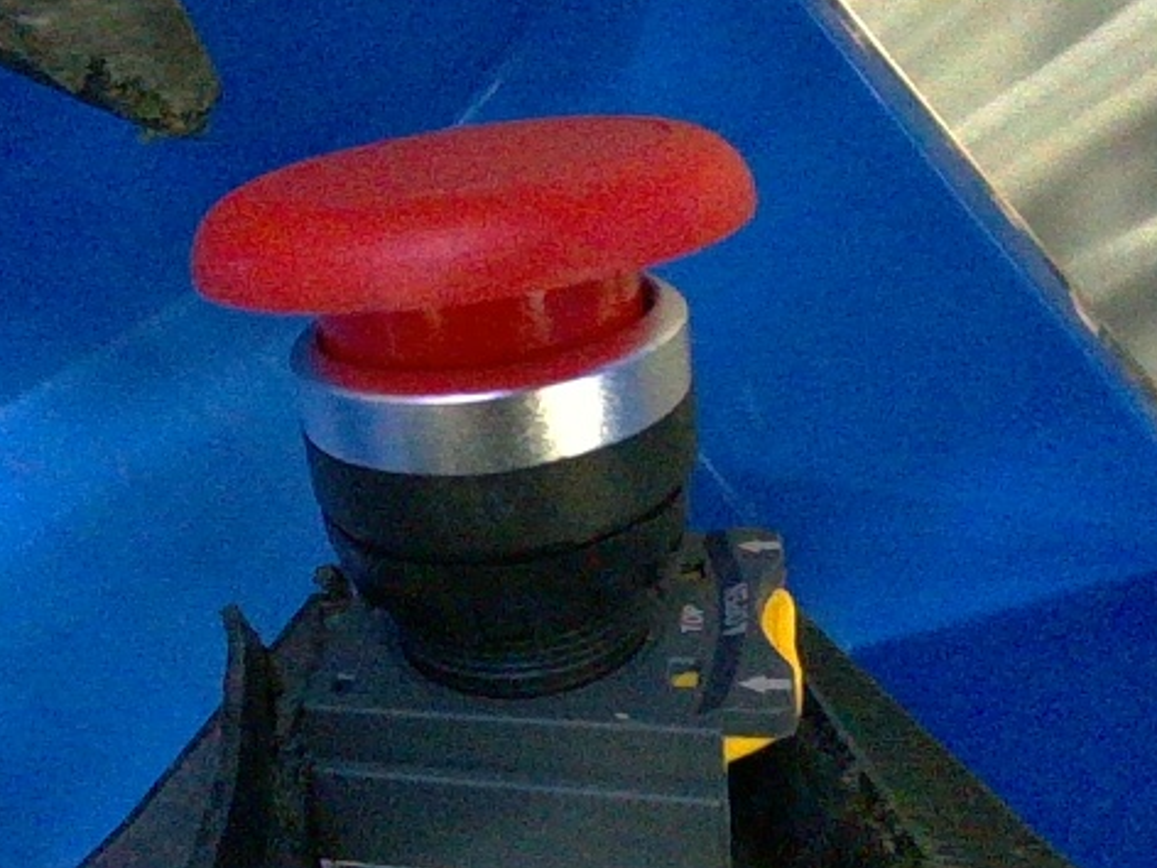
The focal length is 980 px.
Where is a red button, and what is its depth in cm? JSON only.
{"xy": [476, 246], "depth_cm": 6.2}
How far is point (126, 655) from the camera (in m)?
0.286
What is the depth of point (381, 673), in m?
0.078
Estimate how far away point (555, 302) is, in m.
0.067
